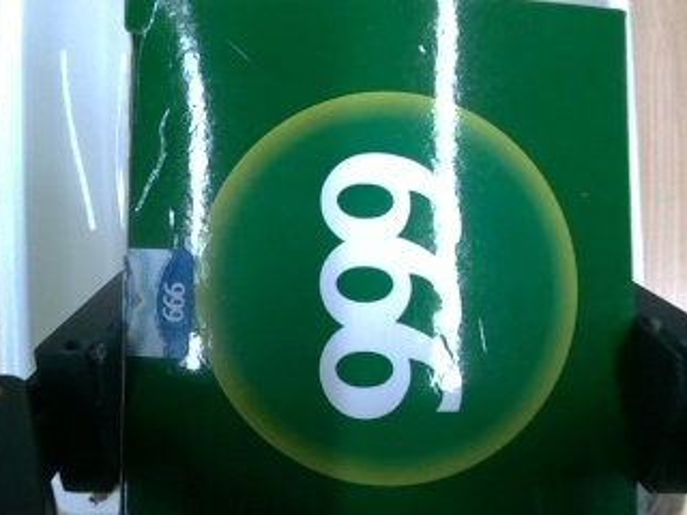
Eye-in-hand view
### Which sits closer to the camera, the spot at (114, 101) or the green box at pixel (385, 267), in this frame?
the green box at pixel (385, 267)

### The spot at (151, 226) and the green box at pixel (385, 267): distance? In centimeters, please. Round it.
3 centimeters

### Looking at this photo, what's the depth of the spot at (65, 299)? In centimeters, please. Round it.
23 centimeters

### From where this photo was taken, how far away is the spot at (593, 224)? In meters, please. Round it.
0.06 meters

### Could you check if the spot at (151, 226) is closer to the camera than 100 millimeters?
yes

